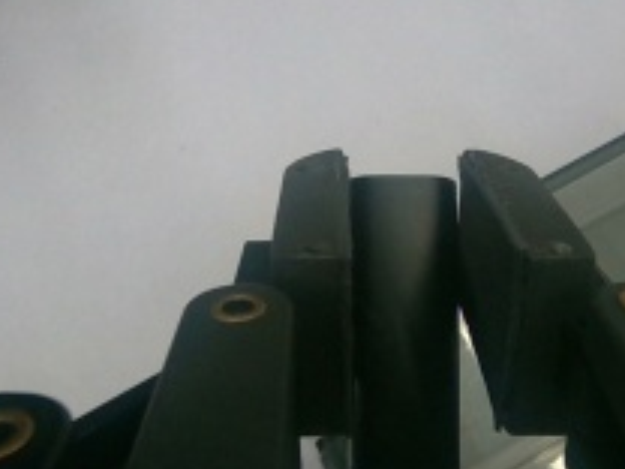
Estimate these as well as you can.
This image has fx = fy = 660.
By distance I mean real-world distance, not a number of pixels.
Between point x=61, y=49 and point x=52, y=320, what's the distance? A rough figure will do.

about 11 cm

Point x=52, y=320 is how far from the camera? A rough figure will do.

about 20 cm

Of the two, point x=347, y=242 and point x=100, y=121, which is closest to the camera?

point x=347, y=242

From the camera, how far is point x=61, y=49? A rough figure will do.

about 25 cm

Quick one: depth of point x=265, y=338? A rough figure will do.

about 7 cm

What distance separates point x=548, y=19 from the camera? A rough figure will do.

about 22 cm

